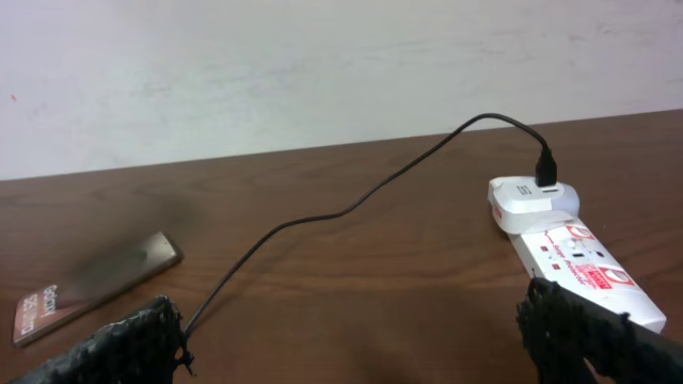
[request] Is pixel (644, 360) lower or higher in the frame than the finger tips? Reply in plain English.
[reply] In the frame, pixel (644, 360) appears lower than the finger tips.
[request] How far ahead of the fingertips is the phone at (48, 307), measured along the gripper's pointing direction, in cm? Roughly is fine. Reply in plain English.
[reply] Ignoring sideways offset, the phone at (48, 307) is ahead of the fingertips along the gripper's pointing direction by 20 centimetres.
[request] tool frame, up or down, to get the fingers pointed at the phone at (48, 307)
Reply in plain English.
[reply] To aim directly at the phone at (48, 307), the end effector must shift, in its own frame, down.
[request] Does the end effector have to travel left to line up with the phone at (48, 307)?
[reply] yep
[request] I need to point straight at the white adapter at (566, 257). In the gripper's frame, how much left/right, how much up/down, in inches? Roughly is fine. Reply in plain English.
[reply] Aligning the claw with the white adapter at (566, 257) in the gripper frame takes 7 inches to the right and 4 inches down.
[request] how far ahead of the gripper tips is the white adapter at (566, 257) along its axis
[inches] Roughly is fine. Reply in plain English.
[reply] The forward distance from the fingertips along the gripper's pointing direction to the white adapter at (566, 257) is 6 inches.
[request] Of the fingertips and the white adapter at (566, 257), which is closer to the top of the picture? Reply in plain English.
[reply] The white adapter at (566, 257) is closer to the top edge than the fingertips.
